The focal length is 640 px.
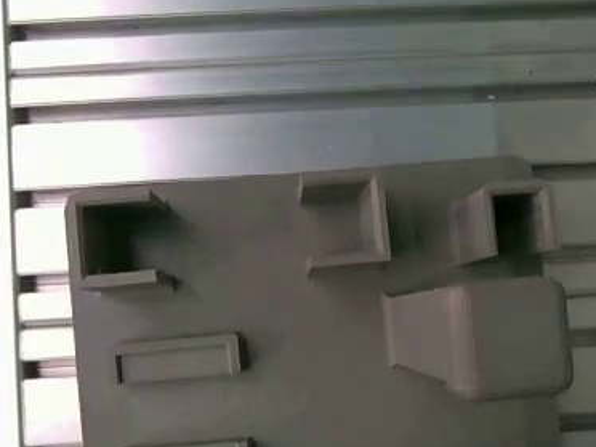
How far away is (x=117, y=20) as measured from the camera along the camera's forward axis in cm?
31.2

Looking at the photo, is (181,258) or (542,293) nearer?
(542,293)

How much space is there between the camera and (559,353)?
5.92 inches

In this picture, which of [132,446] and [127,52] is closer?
[132,446]

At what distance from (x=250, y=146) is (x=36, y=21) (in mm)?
118

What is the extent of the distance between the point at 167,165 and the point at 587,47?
0.209m

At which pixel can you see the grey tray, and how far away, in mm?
(310, 385), 282 mm

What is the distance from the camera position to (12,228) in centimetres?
29.5

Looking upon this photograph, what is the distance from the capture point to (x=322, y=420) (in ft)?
0.917

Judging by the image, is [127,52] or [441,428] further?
[127,52]

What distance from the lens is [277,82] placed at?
0.309m

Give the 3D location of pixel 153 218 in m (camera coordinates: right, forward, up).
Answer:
(-0.066, 0.291, 0.002)

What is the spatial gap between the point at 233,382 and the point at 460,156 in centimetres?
14.9

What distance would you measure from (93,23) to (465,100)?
0.180m

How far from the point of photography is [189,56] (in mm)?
309

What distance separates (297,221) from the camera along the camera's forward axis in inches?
11.47

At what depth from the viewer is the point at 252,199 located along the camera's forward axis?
0.292 m

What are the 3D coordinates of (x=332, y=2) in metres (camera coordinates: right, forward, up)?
(0.016, 0.315, 0.104)
